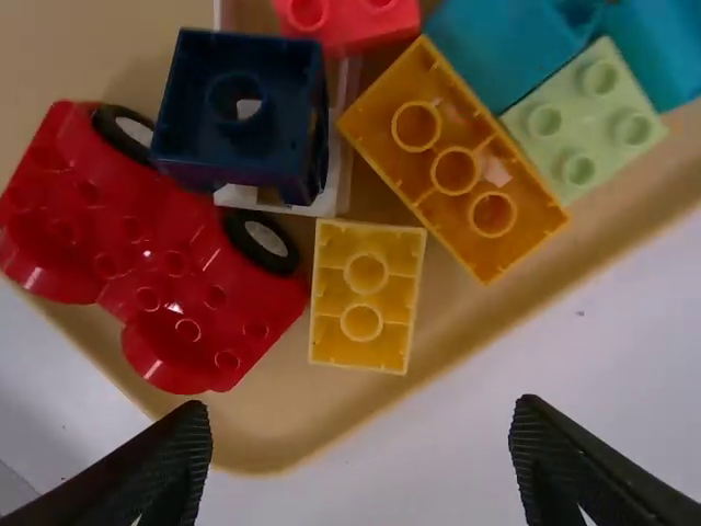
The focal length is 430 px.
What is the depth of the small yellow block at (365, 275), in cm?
13.7
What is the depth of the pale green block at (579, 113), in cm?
11.3
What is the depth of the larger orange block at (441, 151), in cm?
11.8
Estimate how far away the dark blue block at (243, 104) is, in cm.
9.5
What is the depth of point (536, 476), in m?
0.080
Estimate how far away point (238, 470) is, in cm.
18.5
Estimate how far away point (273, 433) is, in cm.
17.7
